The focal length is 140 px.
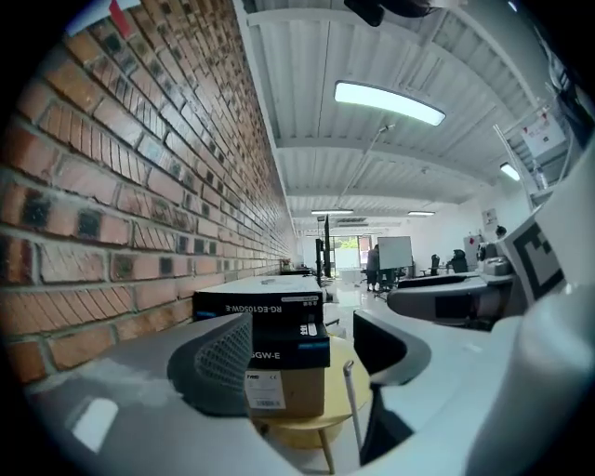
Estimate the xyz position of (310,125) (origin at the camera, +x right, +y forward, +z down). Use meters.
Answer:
(0.116, 1.521, -1.541)

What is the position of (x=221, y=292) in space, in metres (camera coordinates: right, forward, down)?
(-0.213, 0.337, 0.134)

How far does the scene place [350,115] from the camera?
1.335 meters

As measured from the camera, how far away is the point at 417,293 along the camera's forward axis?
100 mm

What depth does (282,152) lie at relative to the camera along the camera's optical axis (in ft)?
6.689

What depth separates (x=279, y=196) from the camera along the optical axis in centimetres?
203.8

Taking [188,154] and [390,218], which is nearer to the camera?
[188,154]

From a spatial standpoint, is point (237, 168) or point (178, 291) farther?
point (237, 168)

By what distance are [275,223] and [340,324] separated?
1.951 m

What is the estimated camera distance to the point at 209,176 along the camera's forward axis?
41.5 centimetres

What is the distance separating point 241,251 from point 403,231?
514.7 centimetres

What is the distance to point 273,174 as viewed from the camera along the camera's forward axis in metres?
1.571

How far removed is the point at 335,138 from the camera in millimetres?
1711

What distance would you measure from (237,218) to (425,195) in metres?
4.563

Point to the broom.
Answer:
(353, 403)

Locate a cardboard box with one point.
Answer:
(284, 391)

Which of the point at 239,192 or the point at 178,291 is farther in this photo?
the point at 239,192

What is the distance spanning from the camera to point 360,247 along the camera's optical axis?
156.60 inches

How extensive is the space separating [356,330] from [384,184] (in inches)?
146.90
